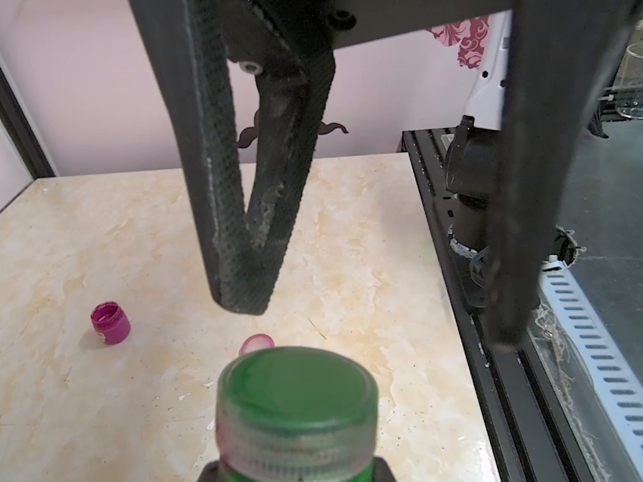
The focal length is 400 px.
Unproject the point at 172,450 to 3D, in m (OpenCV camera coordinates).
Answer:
(-0.129, 0.168, 0.326)

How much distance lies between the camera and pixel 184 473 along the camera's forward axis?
310 millimetres

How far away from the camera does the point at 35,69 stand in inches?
27.07

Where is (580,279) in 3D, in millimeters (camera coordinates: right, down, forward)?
(274, 40, 453)

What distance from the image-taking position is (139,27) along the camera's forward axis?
0.234 ft

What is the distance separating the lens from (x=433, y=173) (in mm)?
643

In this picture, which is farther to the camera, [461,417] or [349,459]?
[461,417]

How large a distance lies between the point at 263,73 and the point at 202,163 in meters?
0.050

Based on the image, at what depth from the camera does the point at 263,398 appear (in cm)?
7.3

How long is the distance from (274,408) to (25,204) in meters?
0.799

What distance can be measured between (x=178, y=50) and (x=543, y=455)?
1.199ft

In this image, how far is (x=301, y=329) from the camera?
0.422 metres

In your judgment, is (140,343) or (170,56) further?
(140,343)

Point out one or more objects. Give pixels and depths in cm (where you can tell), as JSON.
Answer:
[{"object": "open magenta jar", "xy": [111, 322], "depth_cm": 40.8}, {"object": "clear lid", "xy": [296, 386]}]

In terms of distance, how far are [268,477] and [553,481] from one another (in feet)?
1.047

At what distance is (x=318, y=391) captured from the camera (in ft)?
0.250

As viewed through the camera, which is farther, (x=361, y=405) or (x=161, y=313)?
(x=161, y=313)

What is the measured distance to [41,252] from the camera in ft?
1.831
